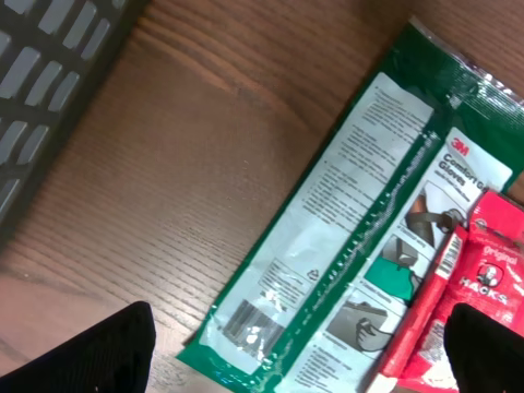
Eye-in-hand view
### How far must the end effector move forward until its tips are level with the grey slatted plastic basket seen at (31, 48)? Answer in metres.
0.100

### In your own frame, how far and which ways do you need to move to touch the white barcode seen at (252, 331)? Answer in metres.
left 0.032 / down 0.129 / forward 0.117

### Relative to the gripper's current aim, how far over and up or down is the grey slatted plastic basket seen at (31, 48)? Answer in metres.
left 0.119 / up 0.063

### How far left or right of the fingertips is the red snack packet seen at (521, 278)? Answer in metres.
right 0.158

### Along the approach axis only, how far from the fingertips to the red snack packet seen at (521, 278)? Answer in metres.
0.126

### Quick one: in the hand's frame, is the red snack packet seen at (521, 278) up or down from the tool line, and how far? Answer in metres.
down 0.088

